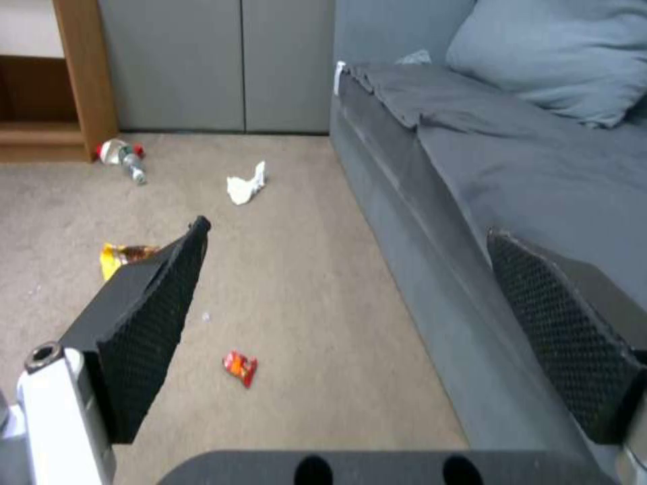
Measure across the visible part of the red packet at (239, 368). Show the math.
Real size: about 5.7 cm
Edges: (223, 362), (254, 374)
Size in the image = sqrt((254 - 223)^2 + (374 - 362)^2) = 33 px
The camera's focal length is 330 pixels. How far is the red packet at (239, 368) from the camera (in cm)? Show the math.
Distance = focal length * real size / size in the image = 330 * 5.7 / 33 = 57.0 cm
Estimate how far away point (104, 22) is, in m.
1.284
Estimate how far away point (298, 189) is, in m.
1.130
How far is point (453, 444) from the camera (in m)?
0.500
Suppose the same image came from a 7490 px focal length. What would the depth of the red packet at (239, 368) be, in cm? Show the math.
Distance = focal length * real size / size in the image = 7490 * 5.7 / 33 = 1293.7 cm
